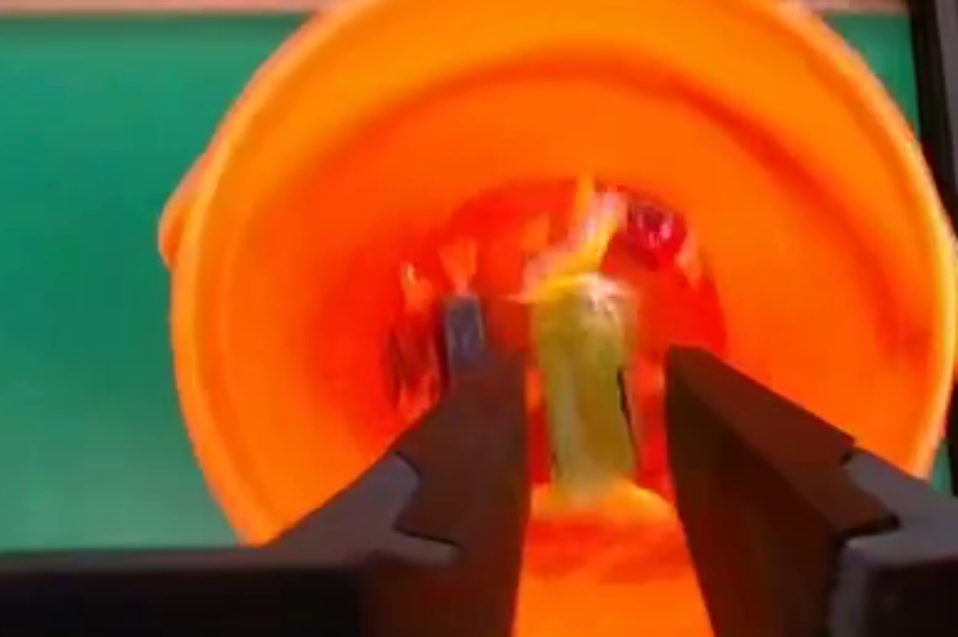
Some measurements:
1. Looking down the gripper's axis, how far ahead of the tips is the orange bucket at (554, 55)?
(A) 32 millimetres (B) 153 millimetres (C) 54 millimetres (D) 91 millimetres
D
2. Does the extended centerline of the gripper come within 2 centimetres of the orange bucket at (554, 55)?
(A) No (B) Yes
A
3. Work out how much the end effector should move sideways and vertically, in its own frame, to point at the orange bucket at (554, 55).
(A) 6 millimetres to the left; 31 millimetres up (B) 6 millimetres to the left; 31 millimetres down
A
